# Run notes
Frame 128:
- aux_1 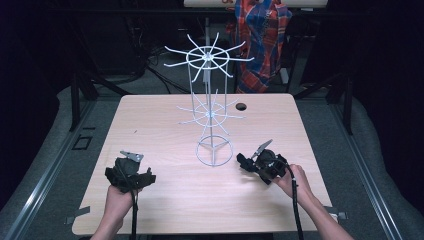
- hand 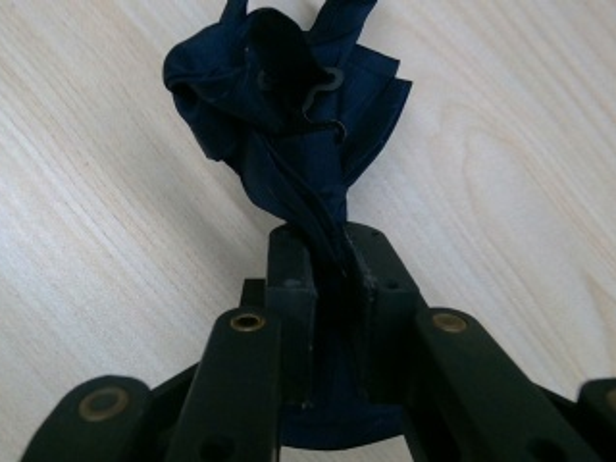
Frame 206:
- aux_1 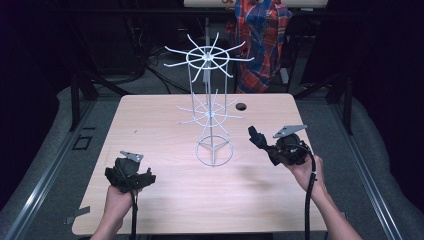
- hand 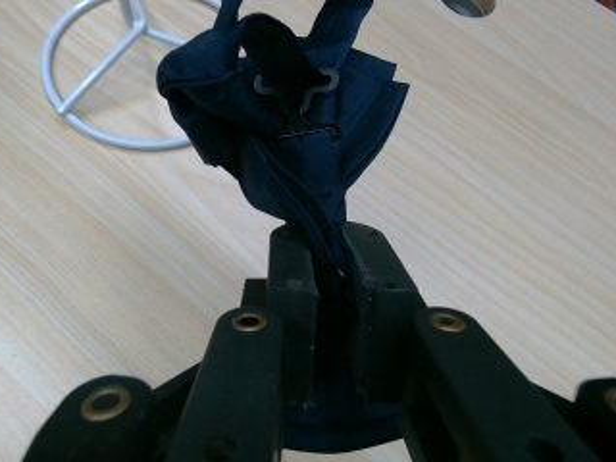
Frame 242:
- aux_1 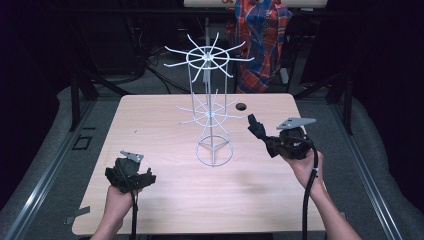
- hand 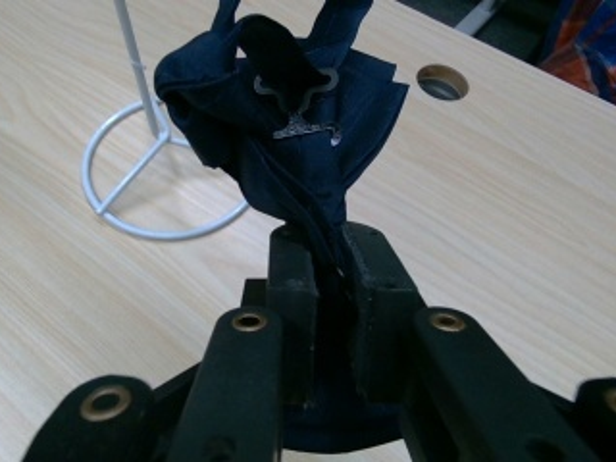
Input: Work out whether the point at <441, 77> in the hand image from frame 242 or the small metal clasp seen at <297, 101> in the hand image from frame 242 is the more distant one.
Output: For the point at <441, 77> in the hand image from frame 242 versus the small metal clasp seen at <297, 101> in the hand image from frame 242, the deeper object is the point at <441, 77> in the hand image from frame 242.
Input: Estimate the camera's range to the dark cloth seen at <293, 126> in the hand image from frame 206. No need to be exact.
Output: The z-distance from the camera to the dark cloth seen at <293, 126> in the hand image from frame 206 is 10 centimetres.
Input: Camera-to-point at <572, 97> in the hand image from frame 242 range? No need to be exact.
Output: The camera depth at the point at <572, 97> in the hand image from frame 242 is 41 centimetres.
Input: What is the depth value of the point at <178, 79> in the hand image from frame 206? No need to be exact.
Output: Relative to the camera, the point at <178, 79> in the hand image from frame 206 sits at a depth of 9 centimetres.
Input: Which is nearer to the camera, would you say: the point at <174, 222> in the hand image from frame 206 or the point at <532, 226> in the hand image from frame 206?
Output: Checking the point at <174, 222> in the hand image from frame 206 against the point at <532, 226> in the hand image from frame 206, the one with less depth is the point at <174, 222> in the hand image from frame 206.
